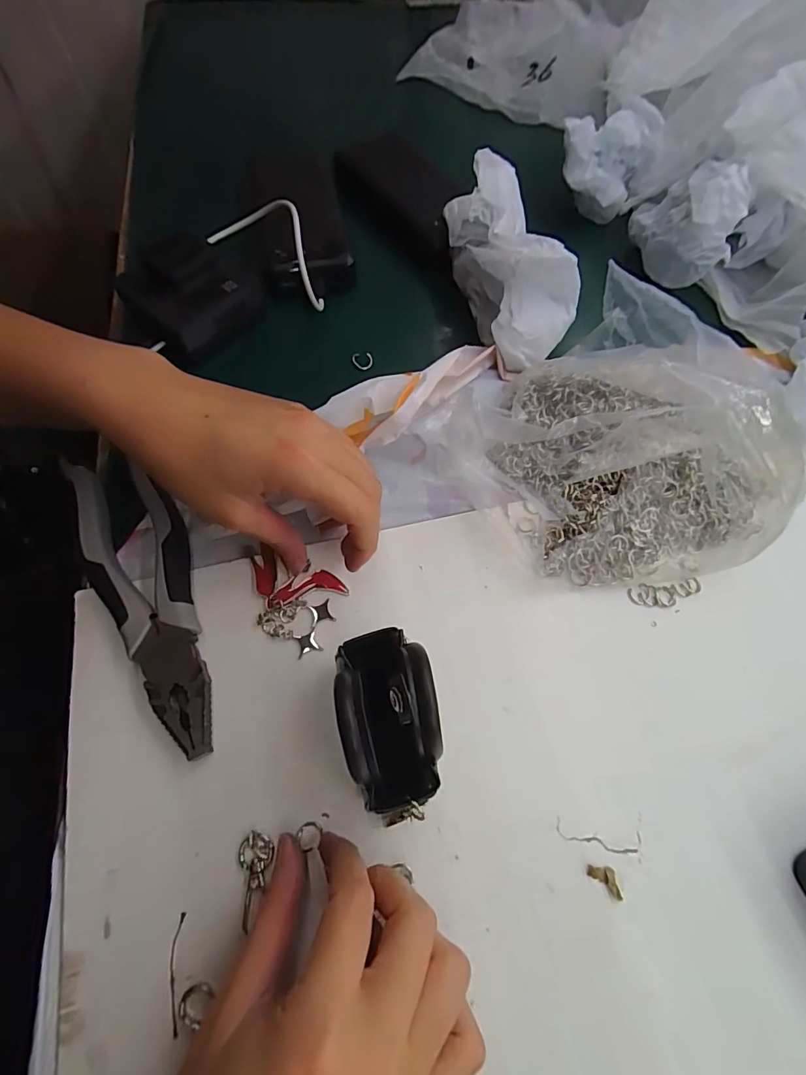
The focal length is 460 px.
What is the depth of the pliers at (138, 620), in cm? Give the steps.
Opposite edges: (130, 463), (193, 760)
True span parallel to the image plane ≈ 17.0 cm
Apparent span = √((193 - 130)² + (760 - 463)²) = 304 px
Depth = focal length · true span / apparent span = 460 · 17.0 / 304 = 25.7 cm
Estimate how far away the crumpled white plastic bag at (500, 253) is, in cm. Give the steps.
Opposite edges: (484, 149), (517, 372)
True span parallel to the image plane ≈ 16.1 cm
Apparent span = √((517 - 484)² + (372 - 149)²) = 225 px
Depth = focal length · true span / apparent span = 460 · 16.1 / 225 = 32.9 cm
